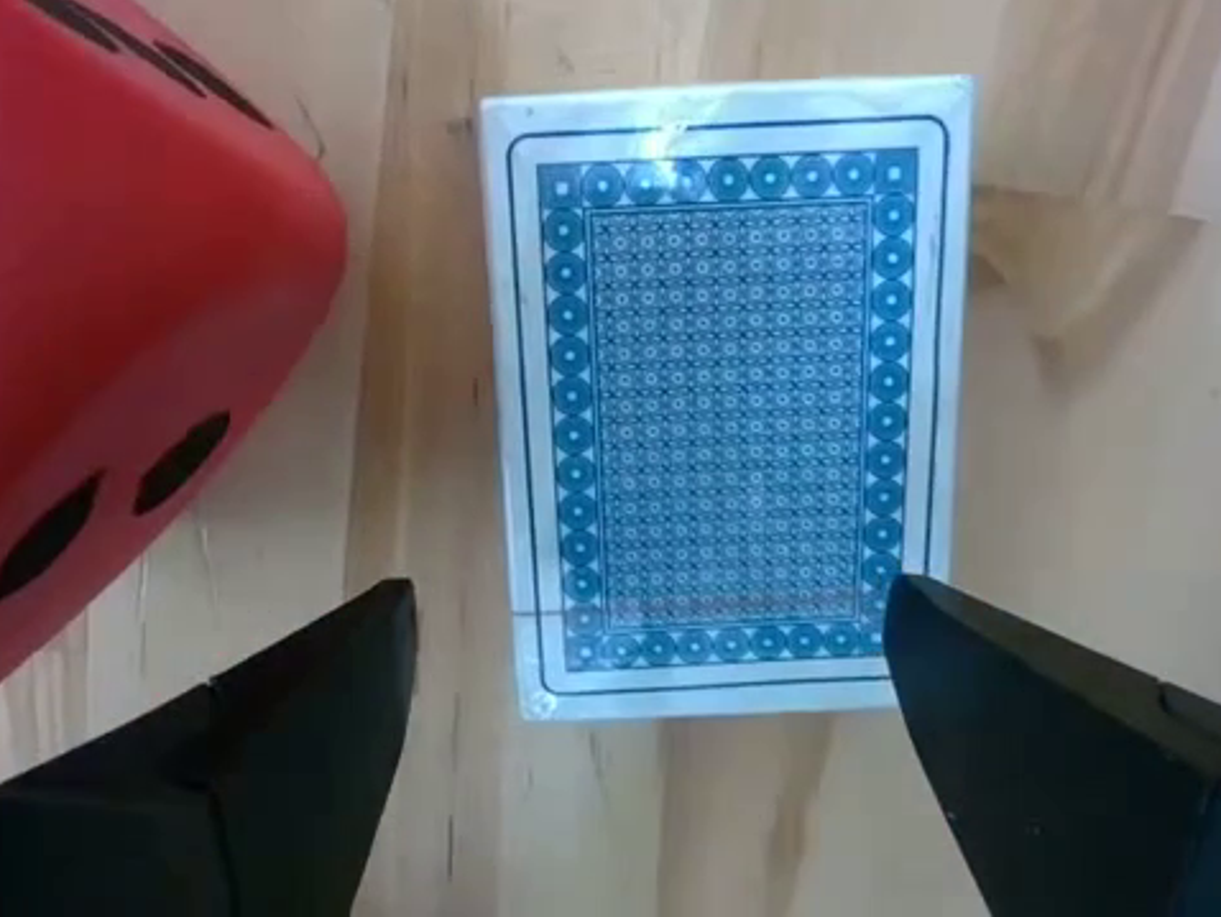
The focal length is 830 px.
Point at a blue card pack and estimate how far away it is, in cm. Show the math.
Location: (721, 394)
Opposite edges: (725, 86), (754, 714)
Span in pixels = √((754 - 725)² + (714 - 86)²) = 629 px
Real span ≈ 9.2 cm
Distance = focal length × real span / span in pixels = 830 × 9.2 / 629 = 12.1 cm
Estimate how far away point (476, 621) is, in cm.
14.5
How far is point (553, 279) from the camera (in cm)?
11.3
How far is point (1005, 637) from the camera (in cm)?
8.5
